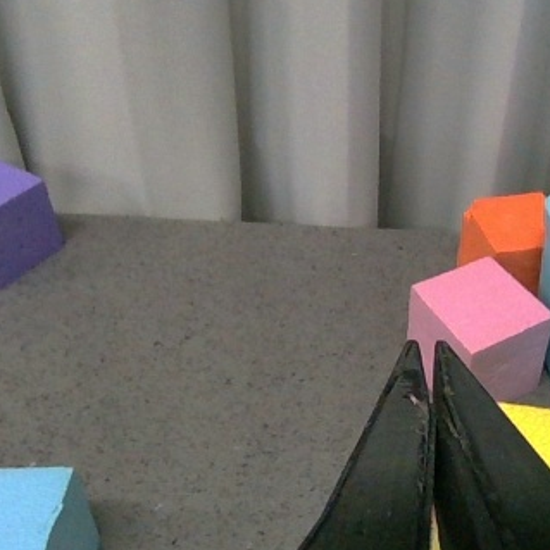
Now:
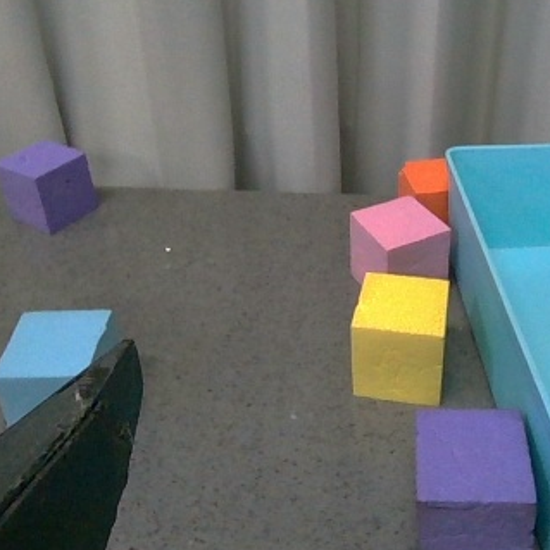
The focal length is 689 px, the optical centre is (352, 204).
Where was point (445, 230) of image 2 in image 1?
[547, 316]
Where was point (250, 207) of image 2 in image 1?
[264, 249]
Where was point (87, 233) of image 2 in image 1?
[47, 288]
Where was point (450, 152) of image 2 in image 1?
out of view
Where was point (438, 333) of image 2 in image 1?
out of view
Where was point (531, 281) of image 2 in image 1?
out of view
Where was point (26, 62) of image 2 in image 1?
out of view
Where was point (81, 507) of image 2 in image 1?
on the gripper
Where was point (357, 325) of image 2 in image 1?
hidden
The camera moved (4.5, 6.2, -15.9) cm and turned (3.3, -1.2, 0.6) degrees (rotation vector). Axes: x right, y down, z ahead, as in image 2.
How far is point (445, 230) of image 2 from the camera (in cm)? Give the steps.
Same point in image 1: (547, 316)
Lens distortion: small
Corrected for the turn = (547, 316) rotated by (-3.3, 1.2, -0.6) degrees = (566, 356)
Shift in y = 356 - 230 = 126 px
Pixels from centre = 356 - 204 = 152 px
Depth = (focal length × move down - pixels from centre × move ahead) / shift = (689 × 6.2 - 152 × (-15.9)) / 126 = (4271.8 - (-2416.8)) / 126 = 6688.6 / 126 = 53.1 cm
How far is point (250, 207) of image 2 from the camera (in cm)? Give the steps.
Same point in image 1: (264, 249)
Lens distortion: small
Corrected for the turn = (264, 249) rotated by (-3.3, 1.2, -0.6) degrees = (279, 290)
Shift in y = 290 - 207 = 83 px
Pixels from centre = 290 - 204 = 86 px
Depth = (focal length × move down - pixels from centre × move ahead) / shift = (689 × 6.2 - 86 × (-15.9)) / 83 = (4271.8 - (-1367.4)) / 83 = 5639.2 / 83 = 67.9 cm
